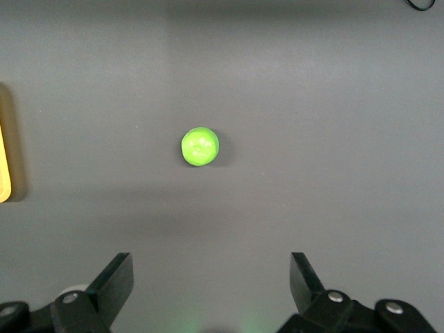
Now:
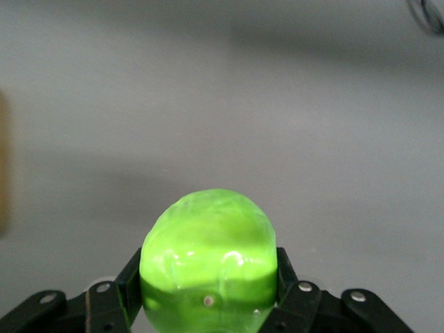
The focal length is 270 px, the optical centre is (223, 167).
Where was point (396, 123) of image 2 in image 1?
[308, 60]
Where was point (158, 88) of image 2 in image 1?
[120, 63]
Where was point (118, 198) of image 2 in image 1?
[105, 154]
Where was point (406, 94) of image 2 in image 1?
[311, 36]
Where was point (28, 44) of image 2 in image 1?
[21, 46]
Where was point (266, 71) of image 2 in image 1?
[198, 36]
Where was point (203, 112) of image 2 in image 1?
[156, 76]
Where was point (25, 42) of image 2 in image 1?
[18, 45]
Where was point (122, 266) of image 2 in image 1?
[117, 208]
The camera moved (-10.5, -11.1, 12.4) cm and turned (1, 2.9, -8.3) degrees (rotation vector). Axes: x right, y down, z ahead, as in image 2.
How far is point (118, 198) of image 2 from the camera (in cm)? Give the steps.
In image 1: (105, 154)
Lens distortion: small
Without the rotation = (105, 154) rotated by (-1, -2.9, 8.3) degrees = (91, 140)
Disparity in y = 140 - 198 = -58 px
Pixels from centre = 140 - 167 = -27 px
Depth = (focal length * move down - pixels from centre * move ahead) / disparity = (270 * (-11.1) - (-27) * 12.4) / (-58) = (-2997 - (-334.8)) / (-58) = -2662.2 / (-58) = 45.9 cm
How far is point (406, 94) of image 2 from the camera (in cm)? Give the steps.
In image 1: (311, 36)
Lens distortion: small
Without the rotation = (311, 36) rotated by (-1, -2.9, 8.3) degrees = (313, 57)
Disparity in x = 313 - 406 = -93 px
Pixels from centre = 313 - 223 = 90 px
Depth = (focal length * move right - pixels from centre * move ahead) / disparity = (270 * (-10.5) - 90 * 12.4) / (-93) = (-2835 - 1116) / (-93) = -3951 / (-93) = 42.5 cm
